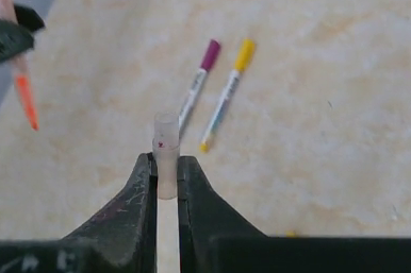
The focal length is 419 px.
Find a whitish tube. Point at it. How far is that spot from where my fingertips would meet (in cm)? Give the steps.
Where the fingertips would meet: pixel (174, 171), depth ≈ 14.9 cm
Whitish tube: pixel (166, 139), depth ≈ 13.4 cm
Forward = object depth − fingertip depth = 13.4 − 14.9 = -1.5 cm
Right of the fingertips ≈ -0.2 cm
Down from the fingertips ≈ -1.2 cm
Distance = √(forward² + right² + down²) = √((-1.5)² + (-0.2)² + (-1.2)²) = 1.9 cm
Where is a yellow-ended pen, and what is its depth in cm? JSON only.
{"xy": [228, 90], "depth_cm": 46.5}
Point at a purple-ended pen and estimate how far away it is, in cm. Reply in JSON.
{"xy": [198, 83], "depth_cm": 49.6}
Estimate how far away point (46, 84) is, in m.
0.688
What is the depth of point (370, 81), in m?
0.389
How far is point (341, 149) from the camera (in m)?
0.375
